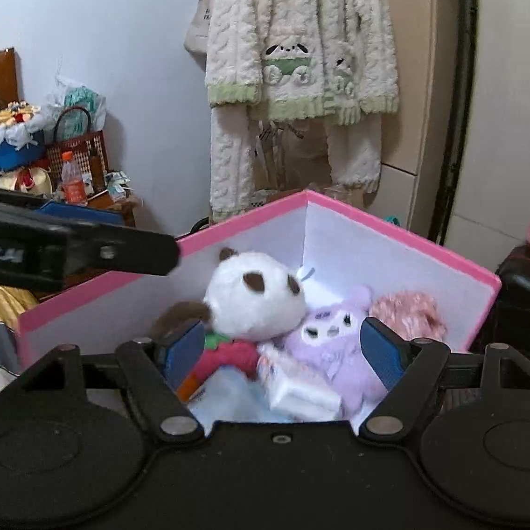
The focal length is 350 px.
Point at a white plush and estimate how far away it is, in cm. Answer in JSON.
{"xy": [256, 297], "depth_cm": 25.5}
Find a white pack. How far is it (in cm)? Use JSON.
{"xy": [303, 393], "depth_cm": 19.4}
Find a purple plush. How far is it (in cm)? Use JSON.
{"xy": [335, 337], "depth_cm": 27.3}
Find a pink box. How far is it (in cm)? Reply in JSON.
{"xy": [100, 292], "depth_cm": 22.0}
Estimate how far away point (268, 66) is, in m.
0.734
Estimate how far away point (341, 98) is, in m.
0.864
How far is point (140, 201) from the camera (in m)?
1.339
